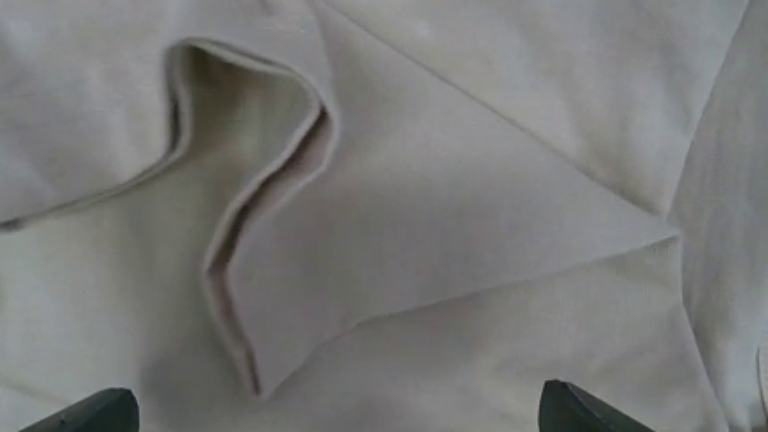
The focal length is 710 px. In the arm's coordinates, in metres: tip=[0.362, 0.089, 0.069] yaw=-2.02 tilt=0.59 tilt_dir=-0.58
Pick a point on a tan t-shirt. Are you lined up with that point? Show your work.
Tan t-shirt: at (324, 163)
Spot straight below the gripper: (330, 347)
Offset right in the picture ≈ 0.000 m
Offset up in the picture ≈ 0.047 m
Picture right, in the arm's axes = (cos(yaw), sin(yaw)) = (cos(-2.02), sin(-2.02)) = (-0.434, -0.901)
Picture up, in the arm's axes = (-sin(yaw), cos(yaw)) = (0.901, -0.434)
Move = offset right · picture right + offset up · picture up = 0.000 · (-0.434, -0.901) + 0.047 · (0.901, -0.434) = (0.042, -0.020) m
Target = tip + move = (0.362, 0.089) + (0.042, -0.020) = (0.404, 0.069) m
Distance to move = √(0.042² + (-0.020)²) = 0.047 m
Lined up (within 0.02 m)? 0.047 ≥ 0.02, so no
